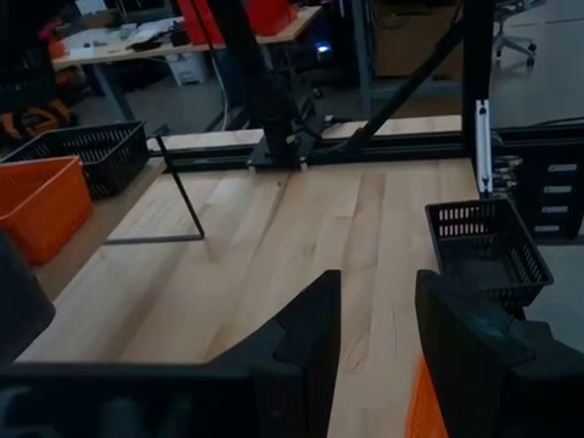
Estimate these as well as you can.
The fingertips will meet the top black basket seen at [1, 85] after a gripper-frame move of 31 cm to the left, 5 cm up and 26 cm forward.
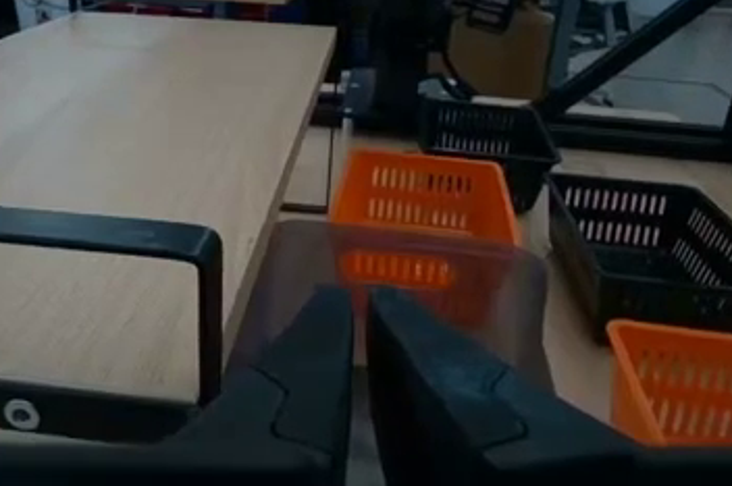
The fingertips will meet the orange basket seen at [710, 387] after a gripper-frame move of 18 cm to the right, 14 cm down and 18 cm forward.
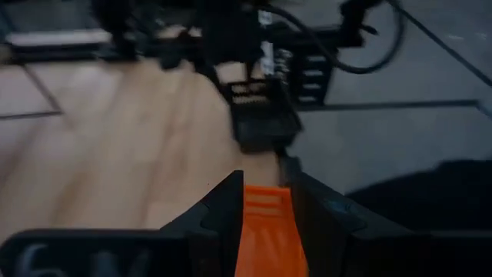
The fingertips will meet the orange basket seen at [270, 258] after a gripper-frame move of 2 cm to the right, 19 cm down and 15 cm forward.
